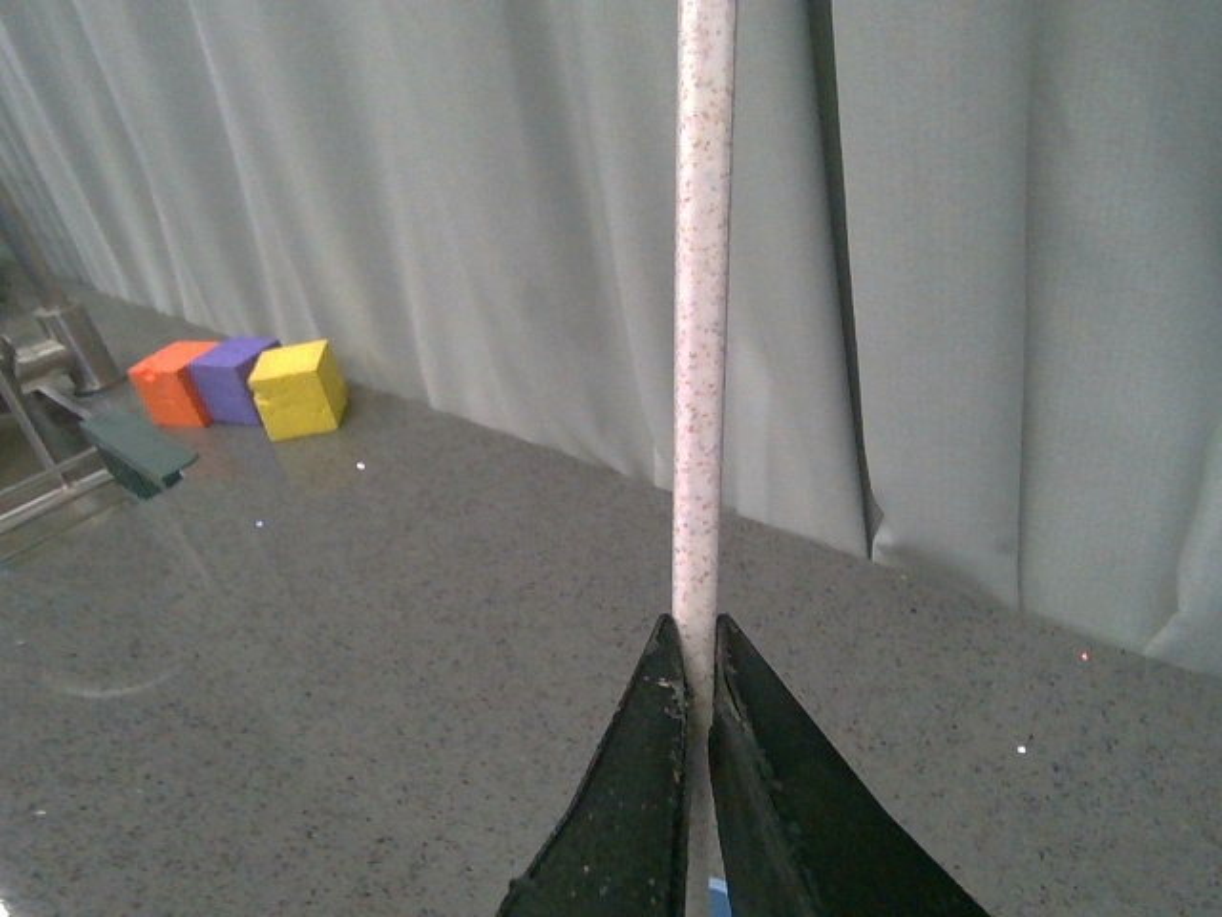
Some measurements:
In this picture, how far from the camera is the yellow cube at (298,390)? 25.9 inches
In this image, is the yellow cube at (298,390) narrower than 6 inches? yes
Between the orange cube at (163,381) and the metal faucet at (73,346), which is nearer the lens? the orange cube
